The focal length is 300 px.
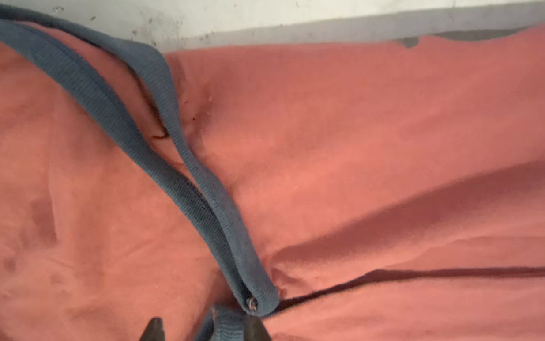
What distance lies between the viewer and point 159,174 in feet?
0.455

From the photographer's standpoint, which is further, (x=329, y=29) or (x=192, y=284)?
(x=192, y=284)

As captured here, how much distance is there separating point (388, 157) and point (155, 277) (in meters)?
0.140

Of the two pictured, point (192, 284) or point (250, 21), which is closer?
point (250, 21)

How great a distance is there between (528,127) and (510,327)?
11.2 cm

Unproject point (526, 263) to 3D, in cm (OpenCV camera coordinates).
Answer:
(13.6, 4.8, 19.9)

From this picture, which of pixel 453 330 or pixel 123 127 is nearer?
pixel 123 127

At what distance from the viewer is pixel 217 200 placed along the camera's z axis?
5.75 inches

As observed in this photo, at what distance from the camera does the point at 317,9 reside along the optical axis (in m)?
0.142

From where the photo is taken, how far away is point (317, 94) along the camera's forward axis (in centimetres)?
15.0

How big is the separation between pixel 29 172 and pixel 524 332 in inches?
11.66

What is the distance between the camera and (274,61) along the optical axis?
0.143m

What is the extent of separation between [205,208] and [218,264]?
3.1 cm

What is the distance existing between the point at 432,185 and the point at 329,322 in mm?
92

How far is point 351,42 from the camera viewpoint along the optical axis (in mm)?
148

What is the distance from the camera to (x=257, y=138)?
0.498 feet

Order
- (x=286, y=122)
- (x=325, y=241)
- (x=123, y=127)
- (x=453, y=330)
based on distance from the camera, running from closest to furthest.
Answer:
(x=123, y=127) < (x=286, y=122) < (x=325, y=241) < (x=453, y=330)

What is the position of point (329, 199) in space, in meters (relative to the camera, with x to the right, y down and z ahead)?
(0.028, 0.014, 0.167)

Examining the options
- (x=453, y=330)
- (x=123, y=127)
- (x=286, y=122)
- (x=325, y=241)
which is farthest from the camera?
(x=453, y=330)

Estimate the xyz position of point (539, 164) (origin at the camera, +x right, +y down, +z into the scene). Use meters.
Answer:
(0.130, -0.003, 0.181)

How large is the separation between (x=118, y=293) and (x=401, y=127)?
0.175m

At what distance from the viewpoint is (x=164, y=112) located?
132mm

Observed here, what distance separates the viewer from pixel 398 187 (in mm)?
172
